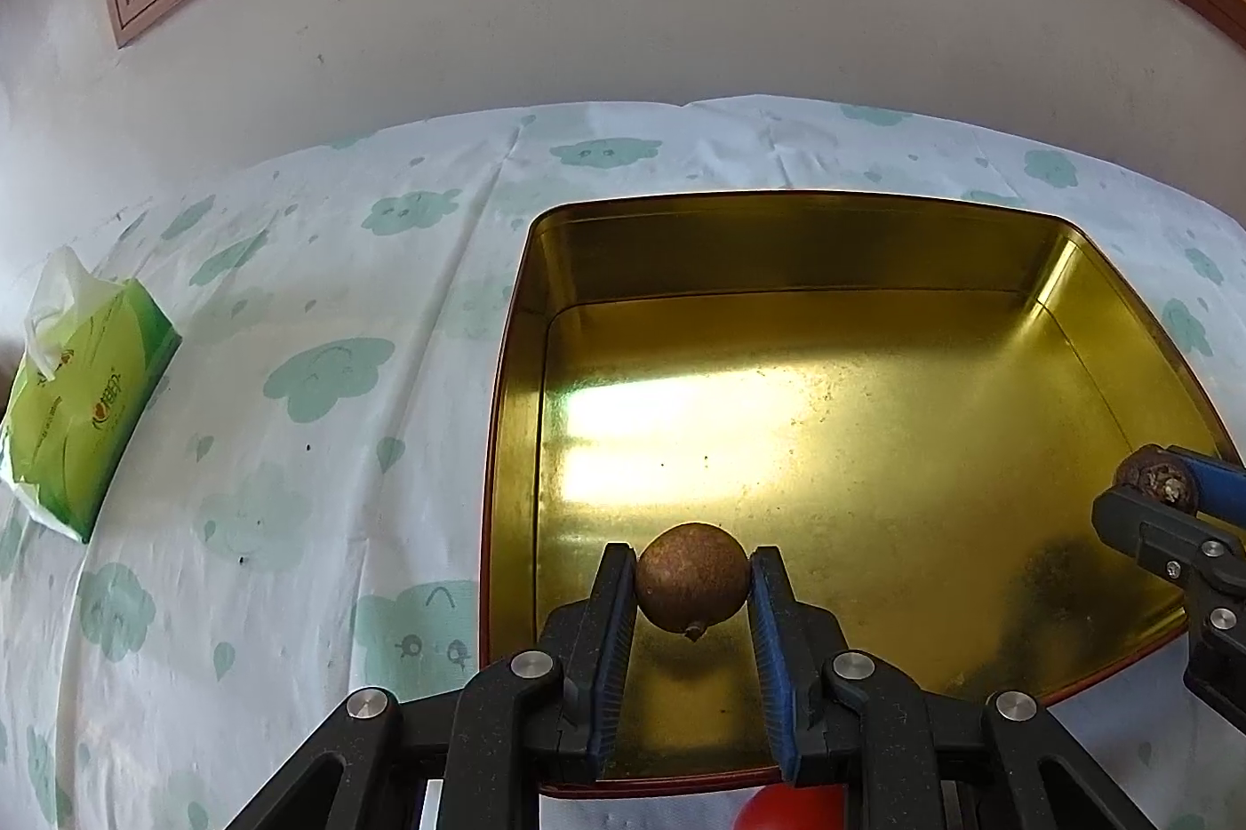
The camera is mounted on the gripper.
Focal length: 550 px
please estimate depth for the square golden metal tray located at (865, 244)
207 mm
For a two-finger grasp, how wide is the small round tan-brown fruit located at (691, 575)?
25 mm
